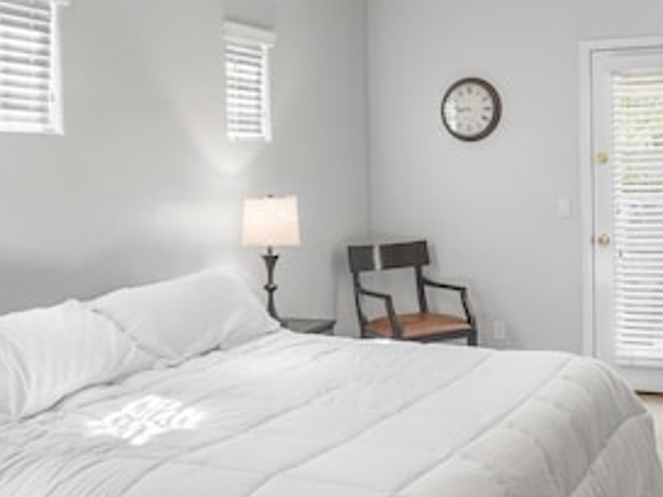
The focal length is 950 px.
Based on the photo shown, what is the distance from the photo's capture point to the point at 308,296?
18.7ft

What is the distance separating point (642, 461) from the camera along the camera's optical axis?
3.52 m

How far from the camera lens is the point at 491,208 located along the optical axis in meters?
6.07

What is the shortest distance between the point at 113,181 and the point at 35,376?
125 cm

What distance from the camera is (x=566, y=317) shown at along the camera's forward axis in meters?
5.90

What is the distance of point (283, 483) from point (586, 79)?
4071mm

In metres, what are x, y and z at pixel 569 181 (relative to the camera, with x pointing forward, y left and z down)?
(5.83, -1.49, -0.42)

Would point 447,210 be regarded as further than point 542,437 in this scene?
Yes

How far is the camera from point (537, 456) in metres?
2.69

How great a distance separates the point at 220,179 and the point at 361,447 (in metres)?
2.52

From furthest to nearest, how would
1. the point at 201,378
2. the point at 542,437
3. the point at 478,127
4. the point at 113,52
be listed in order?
the point at 478,127 → the point at 113,52 → the point at 201,378 → the point at 542,437

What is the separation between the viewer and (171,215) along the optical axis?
4559mm

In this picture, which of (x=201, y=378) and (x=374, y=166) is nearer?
(x=201, y=378)

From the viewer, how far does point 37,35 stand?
3.86 m

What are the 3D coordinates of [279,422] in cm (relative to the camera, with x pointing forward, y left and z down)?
(293, 15, 52)

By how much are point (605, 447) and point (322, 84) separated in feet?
10.7

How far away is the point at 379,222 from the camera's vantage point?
21.1 feet

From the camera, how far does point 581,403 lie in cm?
317

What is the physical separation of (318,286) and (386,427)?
9.82 feet

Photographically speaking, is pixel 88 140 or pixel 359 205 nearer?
pixel 88 140

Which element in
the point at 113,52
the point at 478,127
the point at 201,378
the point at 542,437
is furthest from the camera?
the point at 478,127

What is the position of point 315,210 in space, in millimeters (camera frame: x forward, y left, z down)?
(5801, 89, -234)

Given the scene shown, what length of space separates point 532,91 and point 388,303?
5.49ft
